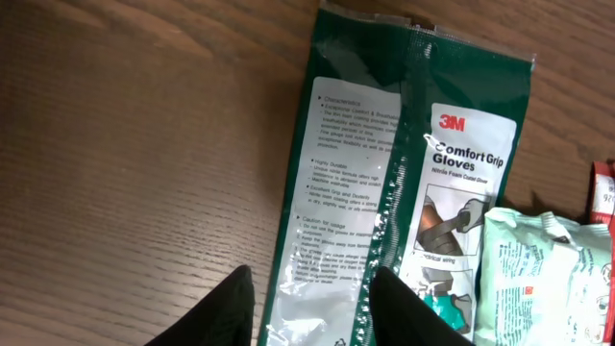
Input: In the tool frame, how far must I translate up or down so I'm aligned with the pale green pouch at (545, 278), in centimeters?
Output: 6 centimeters down
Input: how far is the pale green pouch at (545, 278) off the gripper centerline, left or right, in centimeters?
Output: 14 centimeters to the right
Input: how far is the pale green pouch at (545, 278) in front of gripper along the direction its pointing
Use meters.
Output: 0.07 meters
